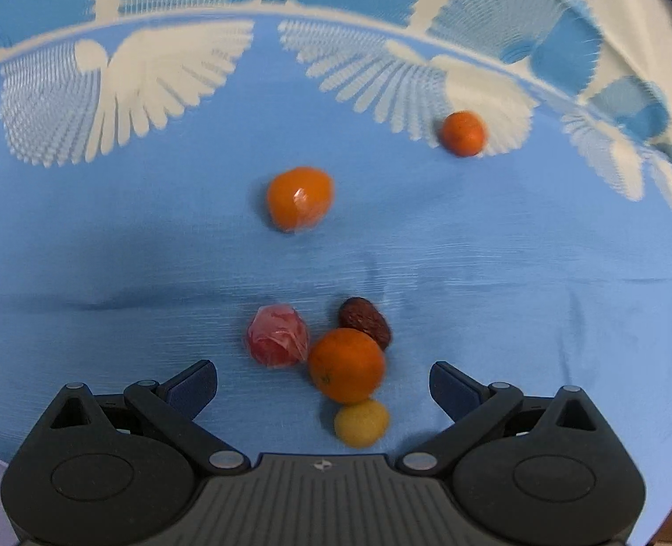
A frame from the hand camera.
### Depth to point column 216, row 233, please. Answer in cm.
Maybe 17.9 cm.

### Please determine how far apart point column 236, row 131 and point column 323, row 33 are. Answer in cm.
About 13.9 cm, straight-line.

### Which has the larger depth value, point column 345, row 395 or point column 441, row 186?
Point column 441, row 186 sits farther back.

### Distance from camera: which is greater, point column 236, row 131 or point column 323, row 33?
Point column 323, row 33.

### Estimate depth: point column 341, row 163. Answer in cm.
Roughly 20.9 cm.

